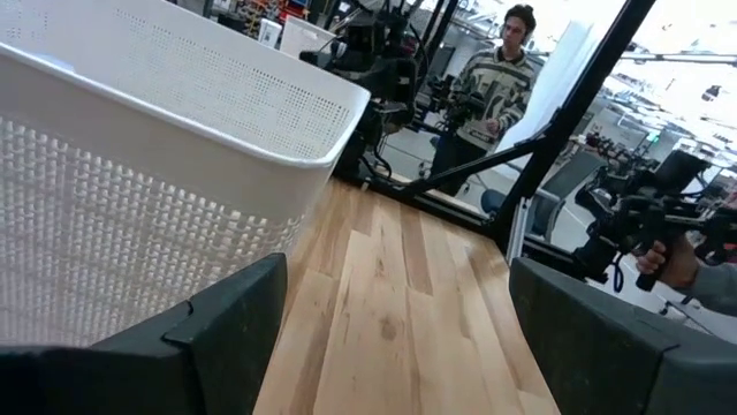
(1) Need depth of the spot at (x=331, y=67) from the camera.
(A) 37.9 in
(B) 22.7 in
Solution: B
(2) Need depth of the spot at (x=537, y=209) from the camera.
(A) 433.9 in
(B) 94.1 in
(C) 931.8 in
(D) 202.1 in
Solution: B
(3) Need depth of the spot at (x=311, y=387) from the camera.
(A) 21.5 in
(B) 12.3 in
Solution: B
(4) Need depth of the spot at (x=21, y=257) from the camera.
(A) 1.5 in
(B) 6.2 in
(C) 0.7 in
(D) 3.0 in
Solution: B
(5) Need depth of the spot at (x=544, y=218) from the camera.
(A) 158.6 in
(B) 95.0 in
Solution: B
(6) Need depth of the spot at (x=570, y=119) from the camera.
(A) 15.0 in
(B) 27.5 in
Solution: B
